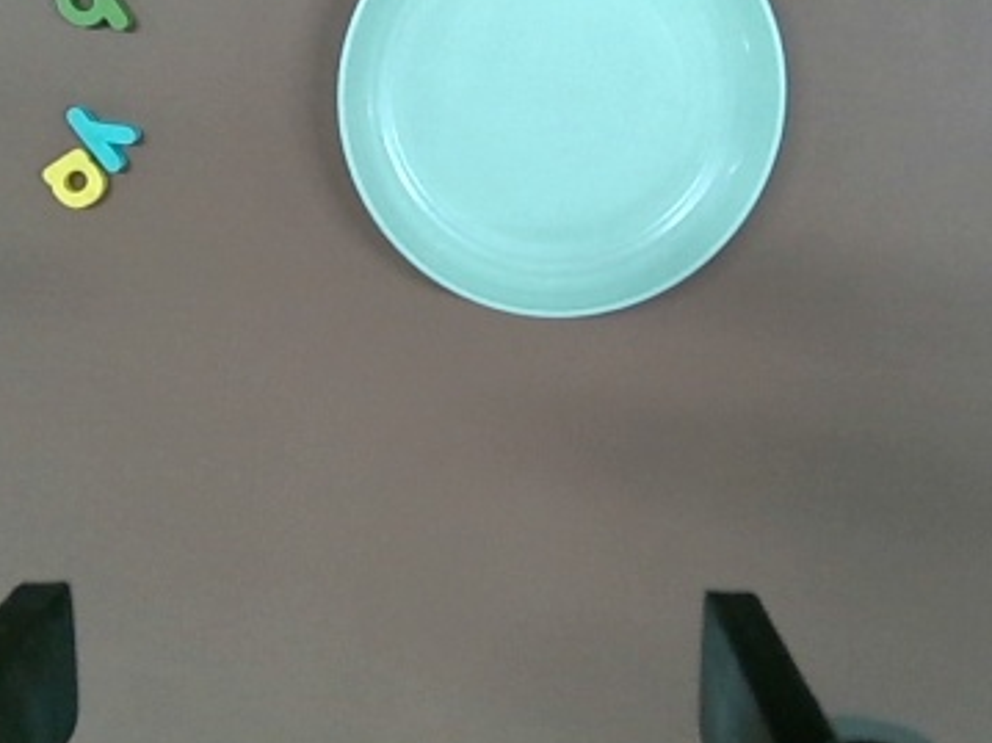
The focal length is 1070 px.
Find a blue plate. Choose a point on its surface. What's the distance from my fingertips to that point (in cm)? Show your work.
Where the fingertips would meet: at (397, 614), depth ≈ 16.4 cm
Blue plate: at (562, 70), depth ≈ 49.1 cm
Forward = object depth − fingertip depth = 49.1 − 16.4 = 32.7 cm
Right of the fingertips ≈ 5.4 cm
Down from the fingertips ≈ -13.1 cm
Straight-line distance = √(forward² + right² + down²) = √(32.7² + 5.4² + (-13.1)²) = 35.6 cm
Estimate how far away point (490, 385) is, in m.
0.532
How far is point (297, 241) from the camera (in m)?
0.516
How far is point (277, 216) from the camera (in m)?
0.513
